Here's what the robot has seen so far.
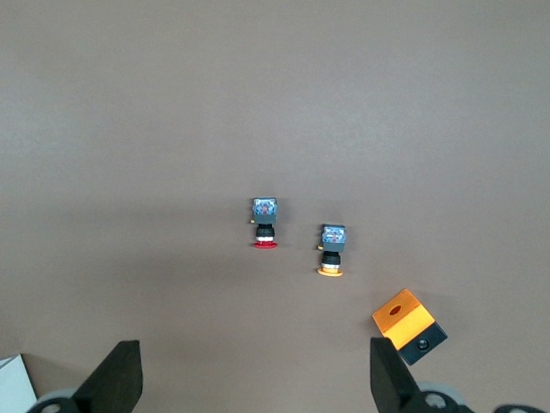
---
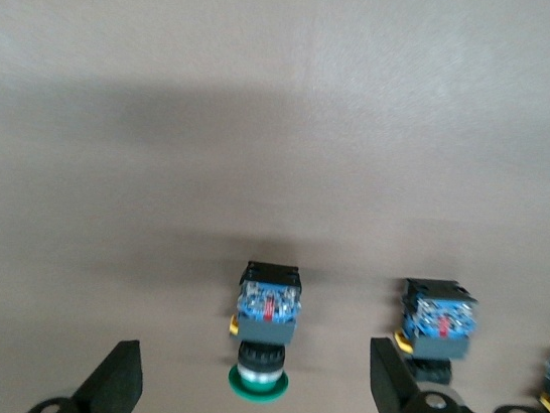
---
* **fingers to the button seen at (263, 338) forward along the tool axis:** 51 mm.
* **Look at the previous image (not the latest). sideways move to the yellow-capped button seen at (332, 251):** Right by 94 mm.
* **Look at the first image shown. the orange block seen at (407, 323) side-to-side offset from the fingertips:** Right by 195 mm.
